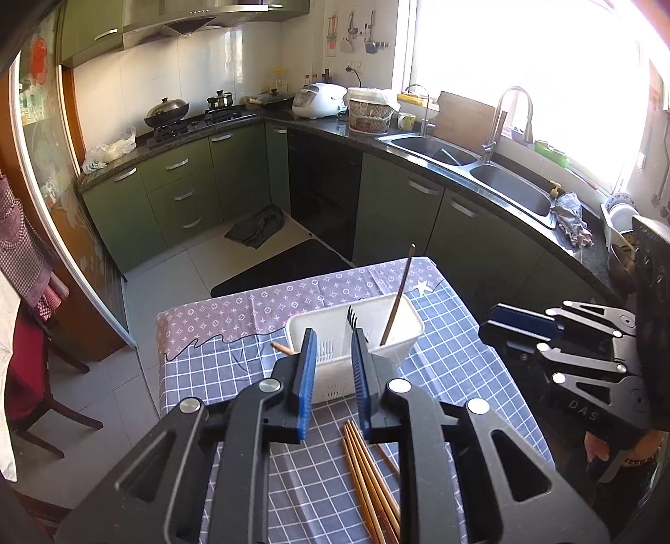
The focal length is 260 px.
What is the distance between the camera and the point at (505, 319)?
0.152 metres

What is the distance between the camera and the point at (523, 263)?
0.665 metres

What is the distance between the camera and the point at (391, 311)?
0.304 metres

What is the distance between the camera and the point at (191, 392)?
0.343 metres

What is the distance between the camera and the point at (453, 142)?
1.093 metres

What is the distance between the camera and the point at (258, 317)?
0.453 metres

